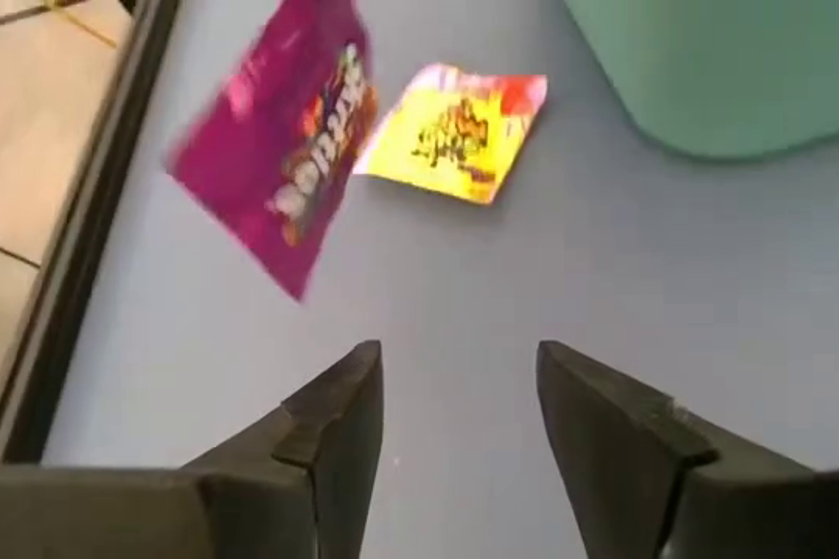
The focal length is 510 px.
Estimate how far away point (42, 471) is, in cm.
3.6
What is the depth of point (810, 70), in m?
0.225
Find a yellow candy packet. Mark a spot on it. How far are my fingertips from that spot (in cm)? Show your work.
Where the fingertips would meet: pixel (465, 372), depth ≈ 11.0 cm
Yellow candy packet: pixel (454, 131), depth ≈ 25.6 cm
Forward = object depth - fingertip depth = 25.6 - 11.0 = 14.6 cm
Right of the fingertips ≈ 0.8 cm
Down from the fingertips ≈ -9.7 cm
Distance = sqrt(forward^2 + right^2 + down^2) = sqrt(14.6^2 + 0.8^2 + (-9.7)^2) = 17.5 cm
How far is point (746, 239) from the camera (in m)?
0.203
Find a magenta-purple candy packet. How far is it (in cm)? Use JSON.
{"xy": [283, 142], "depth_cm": 13.9}
